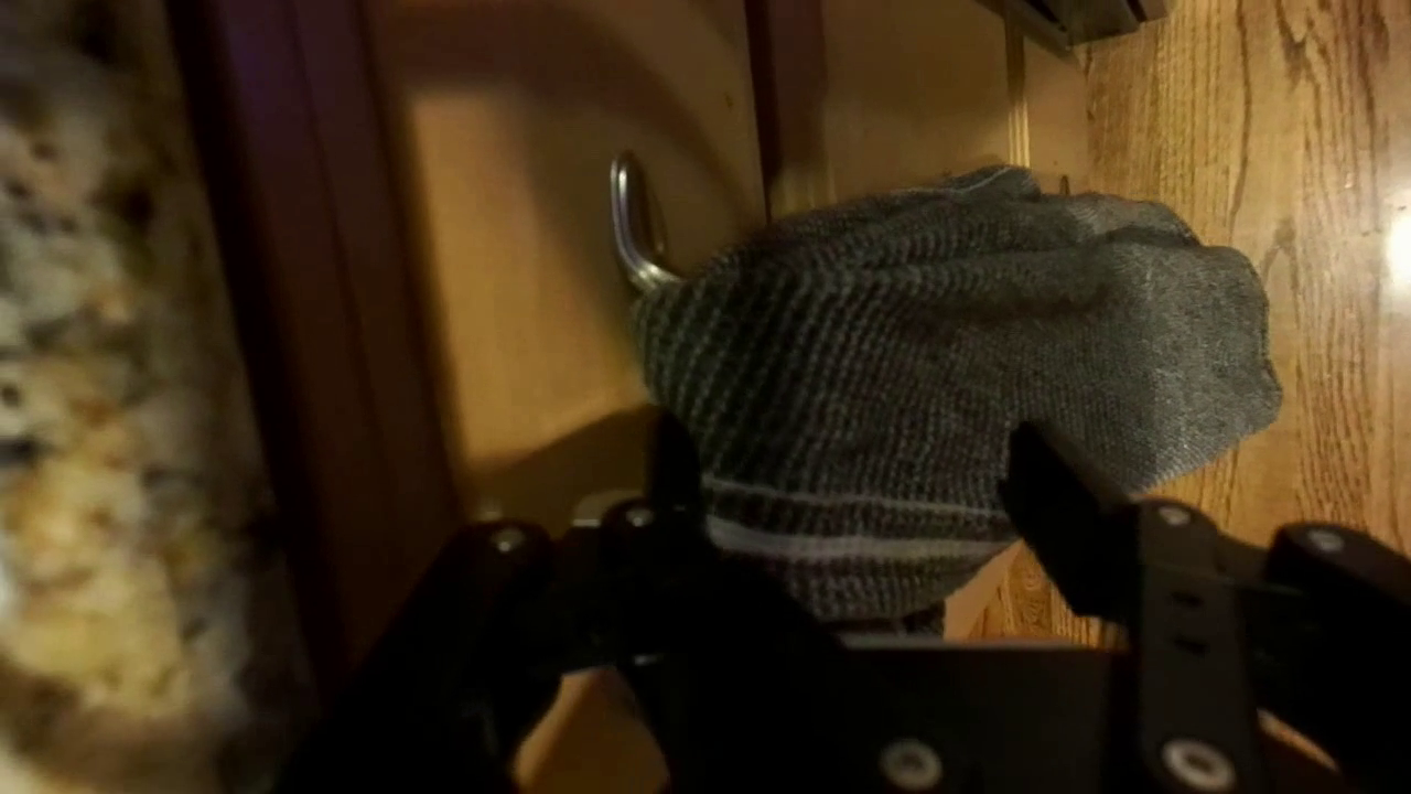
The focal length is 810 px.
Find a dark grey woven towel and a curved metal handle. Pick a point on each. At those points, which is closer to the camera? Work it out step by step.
Dark grey woven towel: pixel (957, 307), depth ≈ 18.7 cm
Curved metal handle: pixel (639, 244), depth ≈ 16.2 cm
Compare the depths: 16.2 < 18.7
Answer: curved metal handle
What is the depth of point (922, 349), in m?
0.178
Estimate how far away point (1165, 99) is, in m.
0.770
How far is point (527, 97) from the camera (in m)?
0.138
